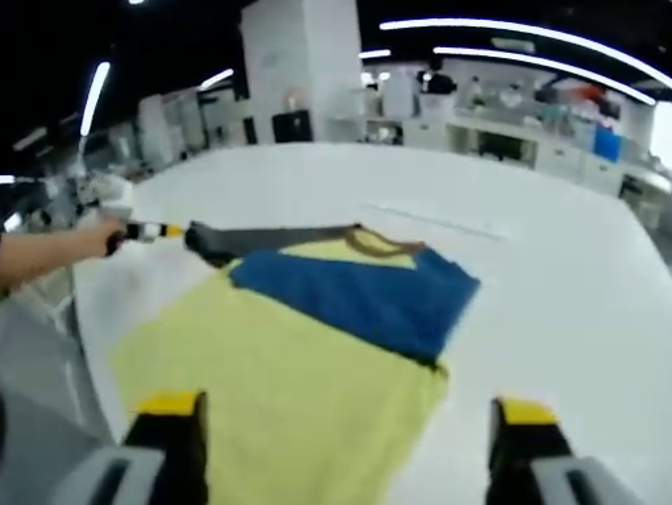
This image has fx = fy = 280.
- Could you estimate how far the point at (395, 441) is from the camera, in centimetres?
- roughly 17.8 centimetres
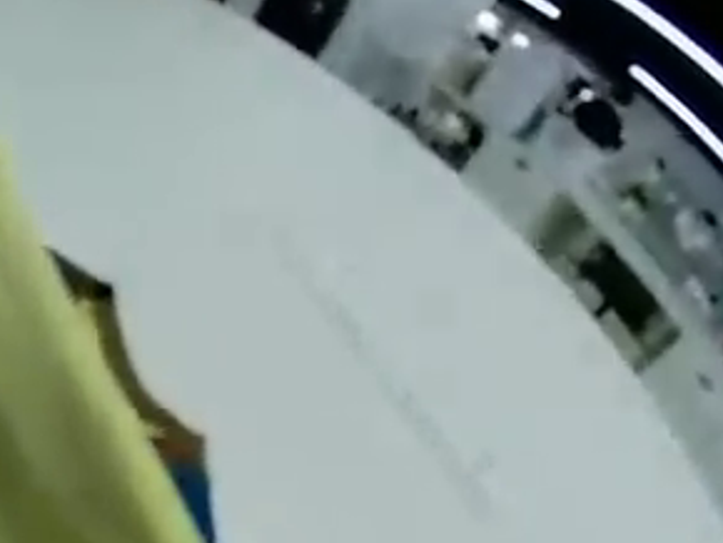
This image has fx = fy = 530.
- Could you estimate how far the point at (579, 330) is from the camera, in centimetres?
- roughly 77.7 centimetres
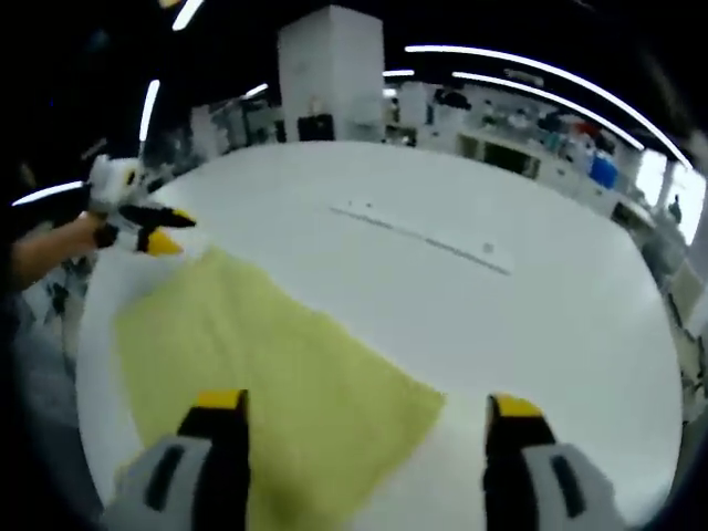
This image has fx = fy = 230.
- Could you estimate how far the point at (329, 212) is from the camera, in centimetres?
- roughly 36.9 centimetres
